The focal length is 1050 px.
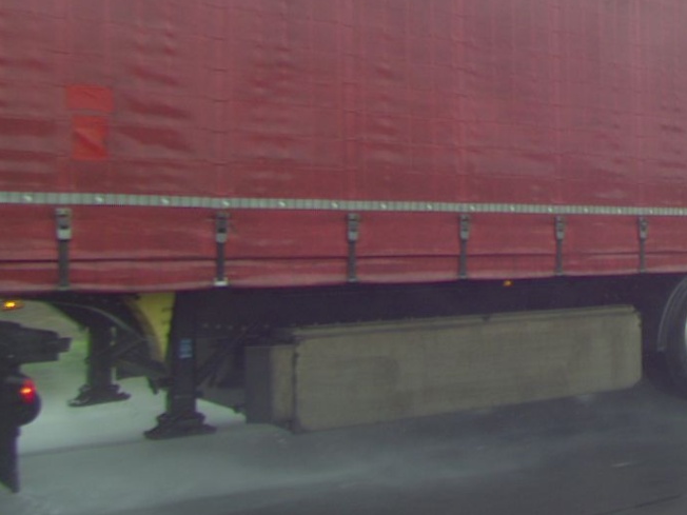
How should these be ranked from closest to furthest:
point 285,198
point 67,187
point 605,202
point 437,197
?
point 67,187 < point 285,198 < point 437,197 < point 605,202

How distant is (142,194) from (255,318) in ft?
3.31

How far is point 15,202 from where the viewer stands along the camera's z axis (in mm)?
5362

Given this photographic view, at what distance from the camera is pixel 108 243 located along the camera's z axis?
18.2 ft

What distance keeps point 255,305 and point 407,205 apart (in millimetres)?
1037

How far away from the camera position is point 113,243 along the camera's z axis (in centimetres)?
558

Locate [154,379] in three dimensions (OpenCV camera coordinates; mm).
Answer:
(-944, 603, 5757)

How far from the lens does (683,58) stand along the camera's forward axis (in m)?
7.50

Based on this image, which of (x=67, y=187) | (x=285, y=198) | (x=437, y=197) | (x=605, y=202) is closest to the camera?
(x=67, y=187)

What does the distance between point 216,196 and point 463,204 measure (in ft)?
5.16

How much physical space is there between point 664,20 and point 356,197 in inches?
113

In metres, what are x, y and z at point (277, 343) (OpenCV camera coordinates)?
(-0.35, 0.48, 6.24)

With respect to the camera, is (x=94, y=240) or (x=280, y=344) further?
(x=280, y=344)

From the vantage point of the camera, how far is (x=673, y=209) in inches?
292

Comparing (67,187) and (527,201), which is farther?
(527,201)

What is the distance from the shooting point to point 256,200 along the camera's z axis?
5.89 m

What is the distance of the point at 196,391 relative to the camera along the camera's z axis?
7988 mm

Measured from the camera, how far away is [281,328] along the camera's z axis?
6.31 meters

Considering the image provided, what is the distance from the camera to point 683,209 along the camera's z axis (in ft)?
24.5

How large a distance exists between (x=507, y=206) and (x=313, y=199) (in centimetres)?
137

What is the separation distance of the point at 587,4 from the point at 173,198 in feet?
10.2

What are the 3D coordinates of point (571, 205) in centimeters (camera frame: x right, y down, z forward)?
(153, -33, 694)

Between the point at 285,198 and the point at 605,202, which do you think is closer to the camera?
the point at 285,198
